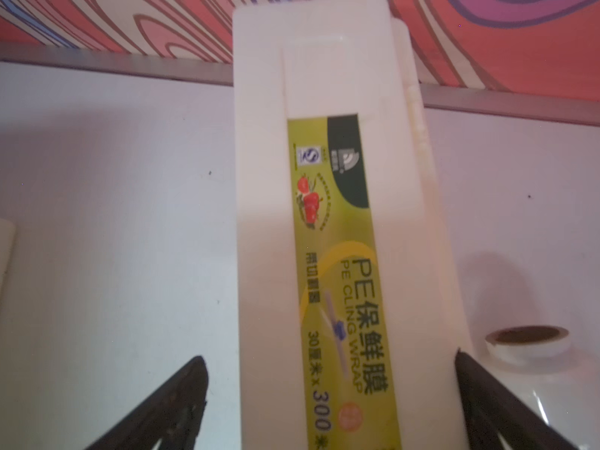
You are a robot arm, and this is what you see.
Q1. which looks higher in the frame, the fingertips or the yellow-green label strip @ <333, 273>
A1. the yellow-green label strip @ <333, 273>

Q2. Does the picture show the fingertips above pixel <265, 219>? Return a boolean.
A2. false

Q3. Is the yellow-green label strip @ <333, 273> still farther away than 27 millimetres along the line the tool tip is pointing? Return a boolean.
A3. false

